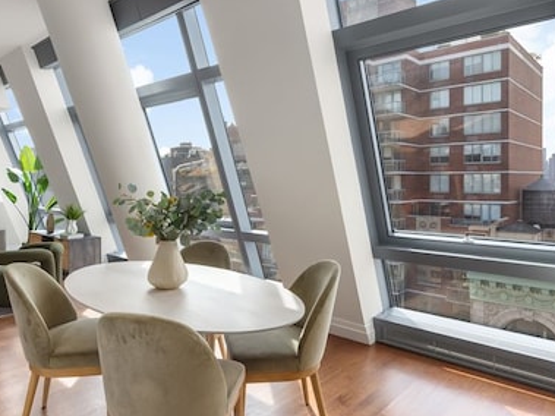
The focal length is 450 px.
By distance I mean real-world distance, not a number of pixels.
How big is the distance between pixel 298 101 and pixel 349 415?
2.02 meters

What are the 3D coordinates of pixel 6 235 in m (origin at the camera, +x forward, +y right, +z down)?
(7.59, -4.90, 0.49)

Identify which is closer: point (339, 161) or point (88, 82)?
point (339, 161)

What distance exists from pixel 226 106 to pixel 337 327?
7.41 feet

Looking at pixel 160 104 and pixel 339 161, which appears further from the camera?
pixel 160 104

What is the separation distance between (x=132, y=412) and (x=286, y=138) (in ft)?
7.24

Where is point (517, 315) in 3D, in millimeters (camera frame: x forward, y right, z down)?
(3394, 1654, 744)

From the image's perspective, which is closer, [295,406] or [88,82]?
[295,406]

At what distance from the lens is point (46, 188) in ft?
21.2

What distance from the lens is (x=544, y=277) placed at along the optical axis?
3.03 meters

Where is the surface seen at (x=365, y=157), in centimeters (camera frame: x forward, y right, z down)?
(355, 66, -40)

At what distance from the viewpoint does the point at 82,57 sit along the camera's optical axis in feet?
13.6

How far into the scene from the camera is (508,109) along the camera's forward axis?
2.93 m

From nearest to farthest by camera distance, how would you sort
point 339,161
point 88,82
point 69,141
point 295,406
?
point 295,406, point 339,161, point 88,82, point 69,141

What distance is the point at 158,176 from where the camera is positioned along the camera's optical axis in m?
4.93

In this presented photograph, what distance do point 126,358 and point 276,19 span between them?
2347 millimetres

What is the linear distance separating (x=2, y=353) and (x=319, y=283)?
8.71ft

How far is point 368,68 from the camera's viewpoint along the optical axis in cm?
336

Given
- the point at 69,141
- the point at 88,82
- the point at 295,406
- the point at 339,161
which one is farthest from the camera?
the point at 69,141

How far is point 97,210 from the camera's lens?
6367 millimetres

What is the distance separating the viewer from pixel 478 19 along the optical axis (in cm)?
282

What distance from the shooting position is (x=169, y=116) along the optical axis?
4836mm

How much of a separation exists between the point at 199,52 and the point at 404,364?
10.5 feet
